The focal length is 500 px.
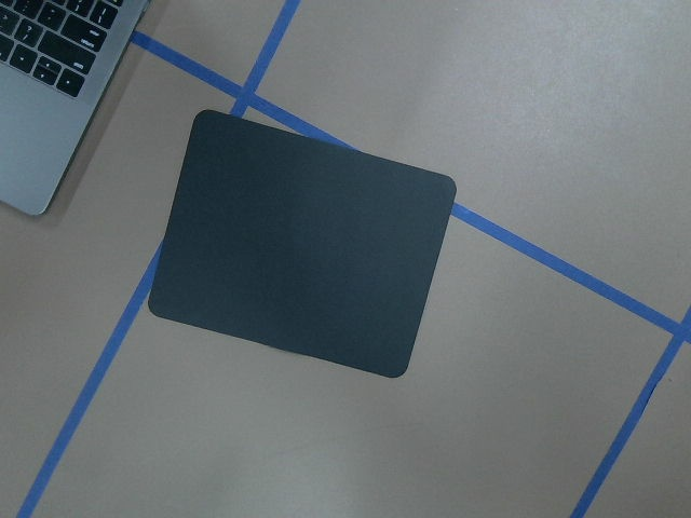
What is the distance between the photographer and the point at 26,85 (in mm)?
368

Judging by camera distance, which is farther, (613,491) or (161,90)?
(613,491)

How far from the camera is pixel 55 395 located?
389mm

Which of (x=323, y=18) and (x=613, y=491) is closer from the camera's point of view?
(x=323, y=18)

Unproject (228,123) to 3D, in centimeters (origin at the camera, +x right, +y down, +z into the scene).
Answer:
(-9.0, -10.2, 38.1)

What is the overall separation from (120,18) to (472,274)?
0.328 meters

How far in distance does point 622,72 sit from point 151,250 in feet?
1.283

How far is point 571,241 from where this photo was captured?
393mm

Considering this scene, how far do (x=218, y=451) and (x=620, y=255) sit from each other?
0.355m

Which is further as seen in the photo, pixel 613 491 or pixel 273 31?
pixel 613 491

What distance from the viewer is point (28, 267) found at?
0.383 metres

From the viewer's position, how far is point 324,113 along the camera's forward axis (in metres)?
0.383

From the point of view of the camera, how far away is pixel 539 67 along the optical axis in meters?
0.385

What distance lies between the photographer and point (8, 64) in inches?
14.46

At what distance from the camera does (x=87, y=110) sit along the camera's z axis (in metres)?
0.370

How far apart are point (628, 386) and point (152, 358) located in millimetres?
380

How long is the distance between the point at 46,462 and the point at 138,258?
0.584 ft

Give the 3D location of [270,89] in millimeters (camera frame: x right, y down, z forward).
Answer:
(-58, -129, 381)

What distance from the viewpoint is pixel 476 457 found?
0.401 m

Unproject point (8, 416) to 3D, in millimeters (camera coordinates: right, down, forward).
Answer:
(-265, 125, 388)

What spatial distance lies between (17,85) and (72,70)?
0.138ft
